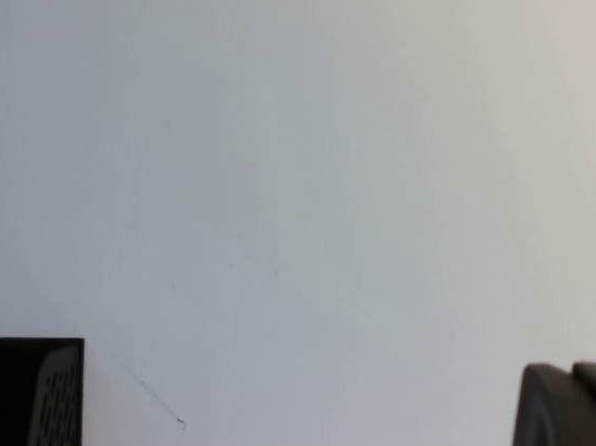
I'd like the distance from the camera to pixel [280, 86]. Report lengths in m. 0.587 m, roughly.
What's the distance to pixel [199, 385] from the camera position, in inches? 23.5 in or so.
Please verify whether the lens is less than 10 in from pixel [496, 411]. No.
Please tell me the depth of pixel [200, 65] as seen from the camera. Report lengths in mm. About 591 mm.
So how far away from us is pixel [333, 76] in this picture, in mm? It's 584 mm away.
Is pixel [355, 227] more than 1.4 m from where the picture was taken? No.
